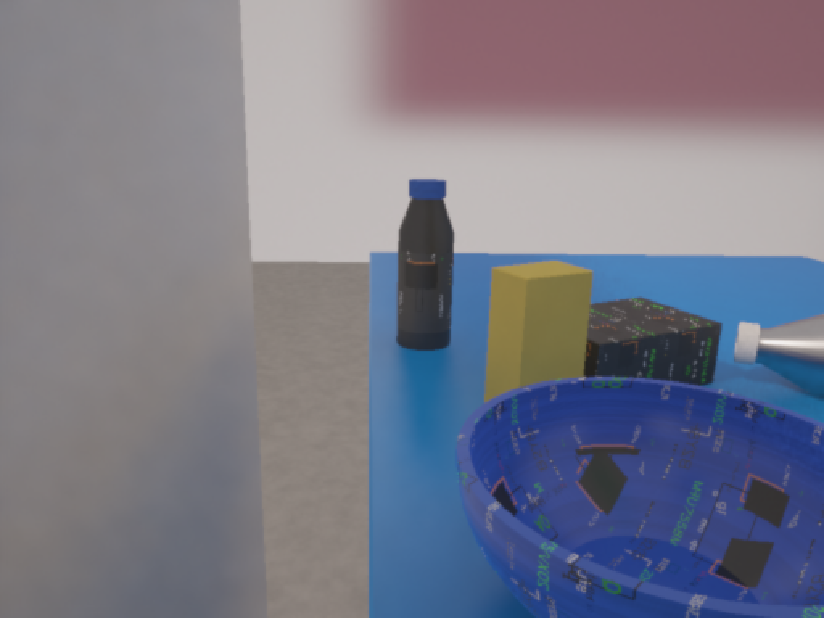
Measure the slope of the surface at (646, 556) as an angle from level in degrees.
About 0 deg.
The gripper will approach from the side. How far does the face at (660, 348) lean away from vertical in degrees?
About 0 deg.
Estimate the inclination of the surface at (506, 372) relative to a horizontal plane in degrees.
About 90 deg.
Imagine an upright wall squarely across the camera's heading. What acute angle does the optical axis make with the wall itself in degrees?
About 74 deg.
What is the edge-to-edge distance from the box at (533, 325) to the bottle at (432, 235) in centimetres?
About 10.7 cm.
